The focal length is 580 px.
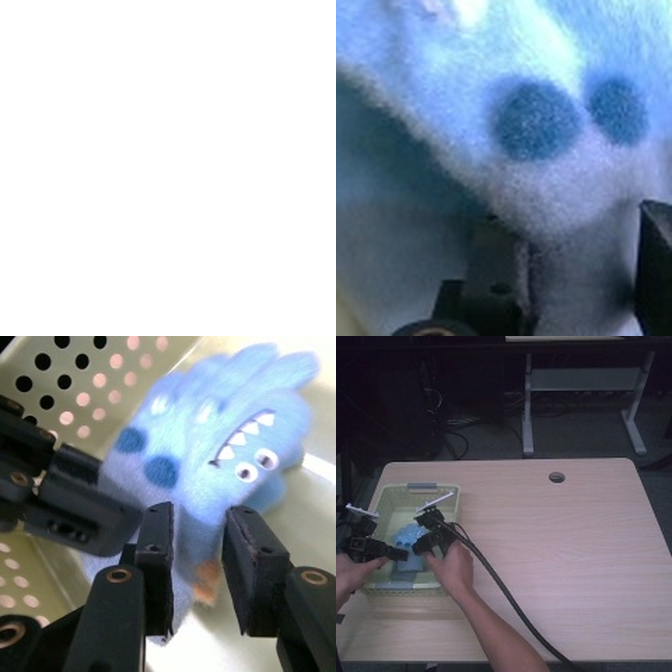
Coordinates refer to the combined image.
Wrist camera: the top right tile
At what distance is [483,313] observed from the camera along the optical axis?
72mm

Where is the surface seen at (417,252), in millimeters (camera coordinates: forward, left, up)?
(117, 17, -17)

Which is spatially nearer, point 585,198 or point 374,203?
point 585,198

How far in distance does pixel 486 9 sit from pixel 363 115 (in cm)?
3.1

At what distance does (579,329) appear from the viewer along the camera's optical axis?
0.098 meters

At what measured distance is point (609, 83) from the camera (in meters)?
0.102

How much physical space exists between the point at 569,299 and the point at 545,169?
23mm

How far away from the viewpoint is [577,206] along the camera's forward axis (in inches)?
3.75

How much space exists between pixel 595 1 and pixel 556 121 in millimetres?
23

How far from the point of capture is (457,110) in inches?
3.62

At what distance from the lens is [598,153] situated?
3.85 inches

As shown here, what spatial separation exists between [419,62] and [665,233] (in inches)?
1.77

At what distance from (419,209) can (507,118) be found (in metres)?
0.033

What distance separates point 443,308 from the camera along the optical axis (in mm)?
81

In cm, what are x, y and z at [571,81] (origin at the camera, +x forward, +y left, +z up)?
(9.9, -1.2, 1.4)

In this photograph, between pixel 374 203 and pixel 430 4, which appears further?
pixel 374 203

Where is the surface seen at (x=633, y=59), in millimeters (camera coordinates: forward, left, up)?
(103, -23, 19)

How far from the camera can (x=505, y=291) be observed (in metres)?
0.074

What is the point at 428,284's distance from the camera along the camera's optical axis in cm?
12.0

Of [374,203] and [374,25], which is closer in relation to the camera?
[374,25]
